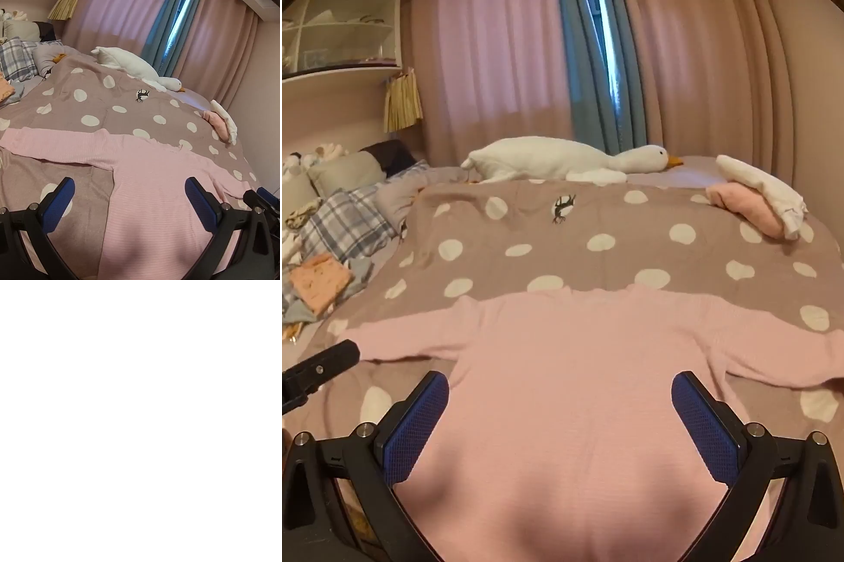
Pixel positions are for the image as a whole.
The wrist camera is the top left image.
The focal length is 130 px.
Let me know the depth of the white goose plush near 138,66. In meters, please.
0.761 m
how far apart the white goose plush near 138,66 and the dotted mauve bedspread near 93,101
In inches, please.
16.3 in
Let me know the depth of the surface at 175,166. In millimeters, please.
399 mm
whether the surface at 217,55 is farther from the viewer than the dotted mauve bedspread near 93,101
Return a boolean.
true
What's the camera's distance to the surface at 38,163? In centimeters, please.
23.0 cm
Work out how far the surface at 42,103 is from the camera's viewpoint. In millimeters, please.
418 mm
